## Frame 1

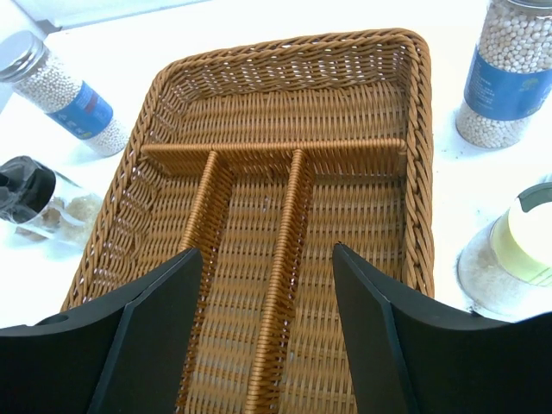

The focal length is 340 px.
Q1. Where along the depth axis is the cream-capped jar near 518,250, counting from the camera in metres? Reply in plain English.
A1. Its depth is about 0.171 m.

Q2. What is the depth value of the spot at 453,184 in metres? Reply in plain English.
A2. I'd estimate 0.296 m.

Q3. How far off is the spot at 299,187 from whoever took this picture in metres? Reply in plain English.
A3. Somewhere near 0.287 m.

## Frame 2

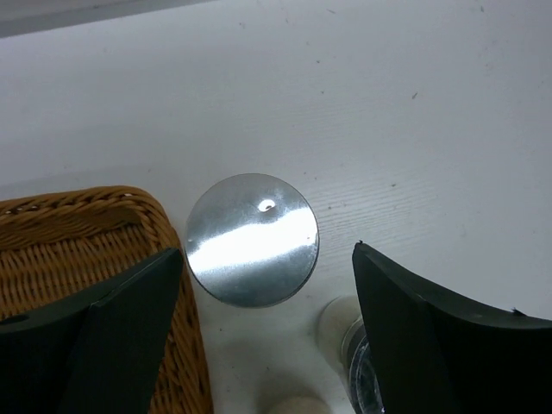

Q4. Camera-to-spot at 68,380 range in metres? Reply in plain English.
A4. About 0.069 m.

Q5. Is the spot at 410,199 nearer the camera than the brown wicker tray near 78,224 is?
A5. nope

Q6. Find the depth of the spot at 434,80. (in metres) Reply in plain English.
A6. Somewhere near 0.320 m.

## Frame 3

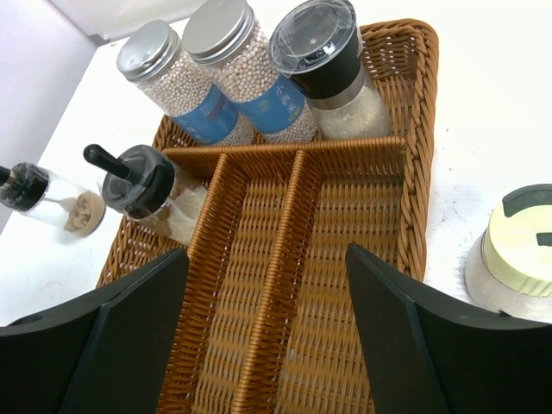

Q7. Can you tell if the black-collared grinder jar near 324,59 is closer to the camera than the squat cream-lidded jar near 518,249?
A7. nope

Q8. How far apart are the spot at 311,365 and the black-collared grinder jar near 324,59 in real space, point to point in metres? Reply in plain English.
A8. It's about 0.225 m.

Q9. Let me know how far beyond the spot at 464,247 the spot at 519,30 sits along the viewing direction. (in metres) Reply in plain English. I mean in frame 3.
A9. The spot at 519,30 is 0.051 m farther back.

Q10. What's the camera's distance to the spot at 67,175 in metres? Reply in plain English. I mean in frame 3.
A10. It's roughly 0.565 m from the lens.

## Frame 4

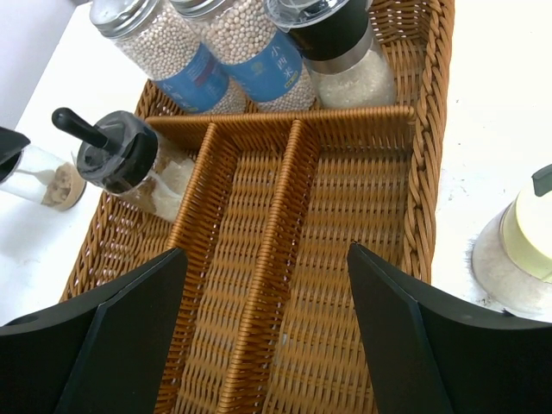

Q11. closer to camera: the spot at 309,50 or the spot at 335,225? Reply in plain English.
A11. It looks like the spot at 309,50 is nearer.

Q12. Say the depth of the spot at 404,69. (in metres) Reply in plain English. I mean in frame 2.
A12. Depth: 0.321 m.

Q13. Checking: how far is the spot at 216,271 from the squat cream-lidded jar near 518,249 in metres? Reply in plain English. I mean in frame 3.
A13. Looks like 0.247 m.

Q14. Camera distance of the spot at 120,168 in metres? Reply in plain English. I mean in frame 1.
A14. 0.345 m or so.

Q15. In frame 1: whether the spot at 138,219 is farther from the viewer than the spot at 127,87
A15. nope

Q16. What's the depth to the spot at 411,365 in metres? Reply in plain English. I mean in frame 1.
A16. Depth: 0.062 m.

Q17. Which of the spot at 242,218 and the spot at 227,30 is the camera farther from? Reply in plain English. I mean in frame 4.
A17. It's the spot at 242,218.

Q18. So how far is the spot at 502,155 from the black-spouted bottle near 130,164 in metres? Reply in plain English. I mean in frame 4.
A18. I'd say 0.276 m.

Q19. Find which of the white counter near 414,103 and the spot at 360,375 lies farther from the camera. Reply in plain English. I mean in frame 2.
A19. That would be the white counter near 414,103.

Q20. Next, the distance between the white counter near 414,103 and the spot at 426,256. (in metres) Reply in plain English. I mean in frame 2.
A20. Close to 0.141 m.

